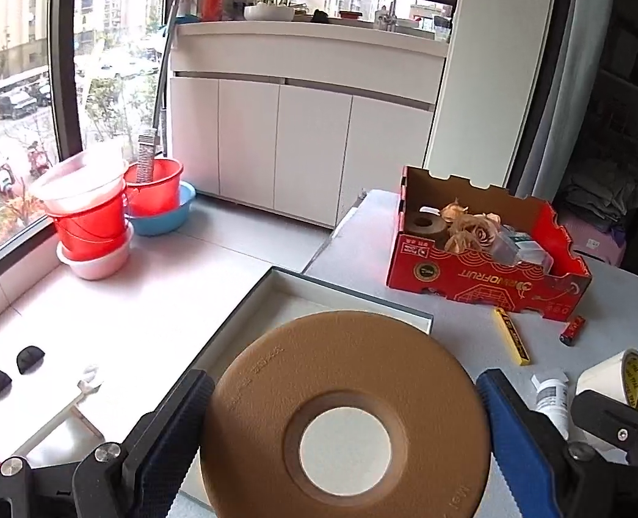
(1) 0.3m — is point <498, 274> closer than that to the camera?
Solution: No.
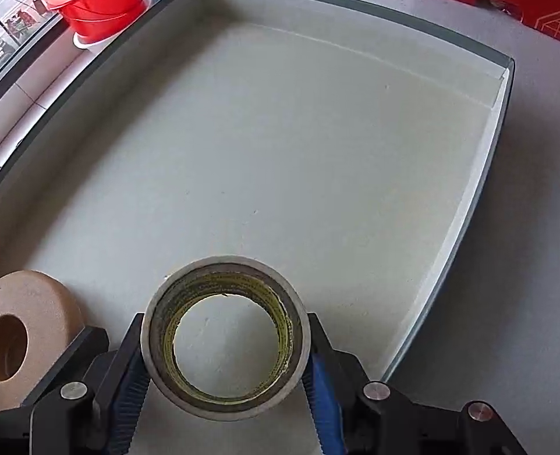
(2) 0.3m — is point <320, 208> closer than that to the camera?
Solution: Yes.
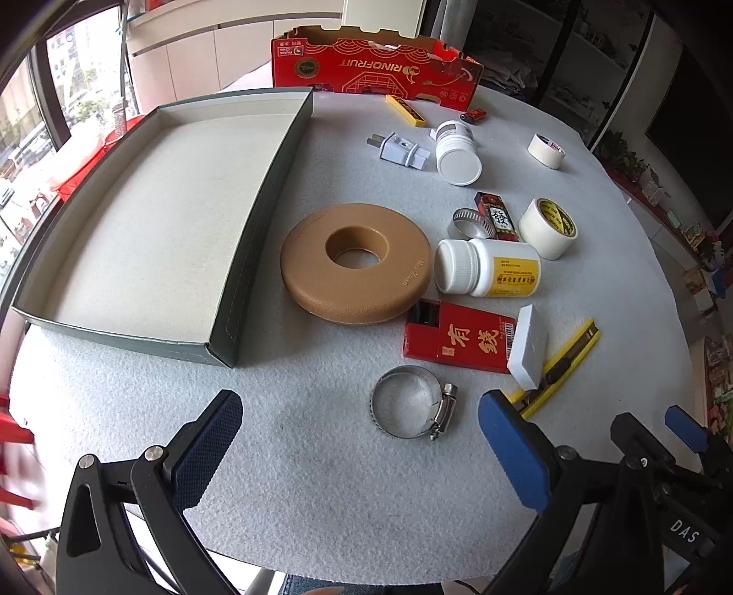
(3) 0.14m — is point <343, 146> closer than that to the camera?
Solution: No.
